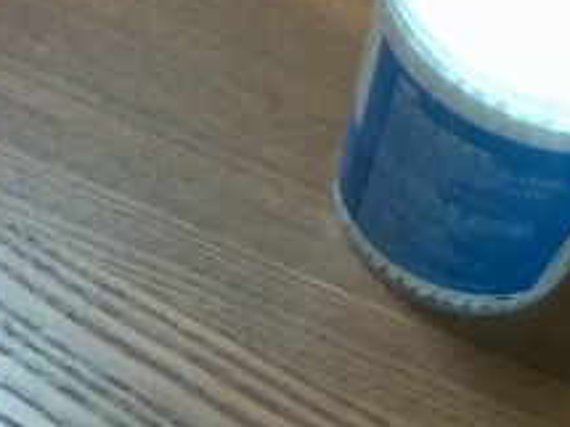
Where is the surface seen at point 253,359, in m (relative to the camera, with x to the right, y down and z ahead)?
(-0.008, 0.037, 0.218)

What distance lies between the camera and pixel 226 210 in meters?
0.245

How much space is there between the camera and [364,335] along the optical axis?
225 mm

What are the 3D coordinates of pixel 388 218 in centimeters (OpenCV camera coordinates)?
(2.6, 0.2, 21.8)

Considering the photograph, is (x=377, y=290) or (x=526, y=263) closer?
(x=526, y=263)

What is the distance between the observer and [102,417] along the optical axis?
0.205 meters

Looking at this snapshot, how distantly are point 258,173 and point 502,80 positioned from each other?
0.096 meters

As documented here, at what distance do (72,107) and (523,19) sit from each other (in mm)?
135

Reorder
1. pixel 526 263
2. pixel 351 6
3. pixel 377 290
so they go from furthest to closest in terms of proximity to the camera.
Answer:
pixel 351 6, pixel 377 290, pixel 526 263

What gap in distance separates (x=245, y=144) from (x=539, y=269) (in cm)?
9.5

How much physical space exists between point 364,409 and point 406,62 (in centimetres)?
8.6

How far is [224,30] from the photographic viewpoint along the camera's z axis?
289 millimetres

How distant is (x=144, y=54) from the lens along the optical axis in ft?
0.911

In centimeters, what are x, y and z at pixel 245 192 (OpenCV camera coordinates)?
(-1.0, -0.5, 25.0)

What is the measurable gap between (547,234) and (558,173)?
0.024 m

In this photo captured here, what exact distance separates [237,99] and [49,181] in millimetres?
61

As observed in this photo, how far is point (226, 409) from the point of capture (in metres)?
0.209

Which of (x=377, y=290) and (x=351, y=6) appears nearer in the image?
(x=377, y=290)

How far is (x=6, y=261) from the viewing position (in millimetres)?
228

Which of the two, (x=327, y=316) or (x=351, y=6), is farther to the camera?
(x=351, y=6)

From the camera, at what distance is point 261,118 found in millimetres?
267

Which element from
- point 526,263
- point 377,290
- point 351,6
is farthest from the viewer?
point 351,6

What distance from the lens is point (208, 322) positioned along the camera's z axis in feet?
0.732
